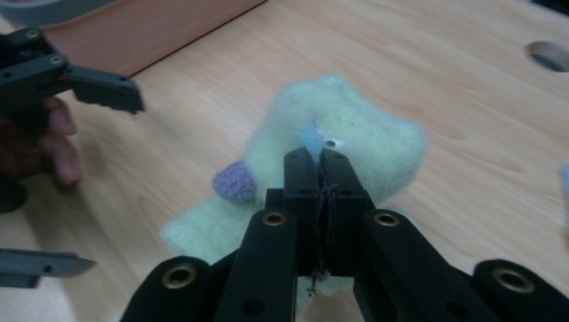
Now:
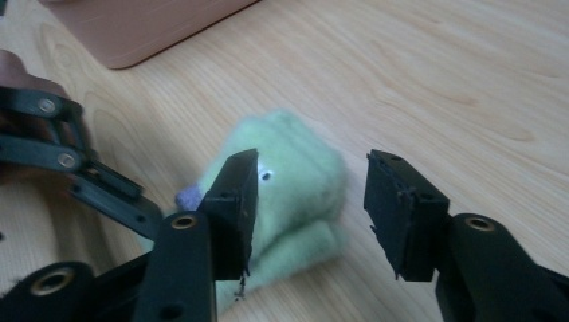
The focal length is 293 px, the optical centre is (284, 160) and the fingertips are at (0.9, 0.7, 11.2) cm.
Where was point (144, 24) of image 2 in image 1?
[126, 47]
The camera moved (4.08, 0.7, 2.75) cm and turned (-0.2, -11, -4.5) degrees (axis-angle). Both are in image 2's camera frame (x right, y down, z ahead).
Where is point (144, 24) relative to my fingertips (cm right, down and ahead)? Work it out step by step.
Match in image 1: (126, 47)
Lens distortion: small
Without the rotation = (126, 47) rotated by (0.2, 11, 4.5) degrees = (201, 45)
Shift in x = 201 - 144 = 57 px
Pixels from centre = 201 - 284 = -83 px
Depth = (focal length * move right - pixels from centre * move ahead) / shift = (293 * 4.08 - (-83) * 2.75) / 57 = (1195.44 - (-228.25)) / 57 = 1423.69 / 57 = 25.0 cm
Right of the camera ~ -12.1 cm
Down from the camera ~ -11.8 cm
Offset = (right, down, depth) - fingertips = (-12.1, -11.8, 25.0) - (0.9, 0.7, 11.2) = (-13.0, -12.5, 13.8) cm
Between the fingers? no
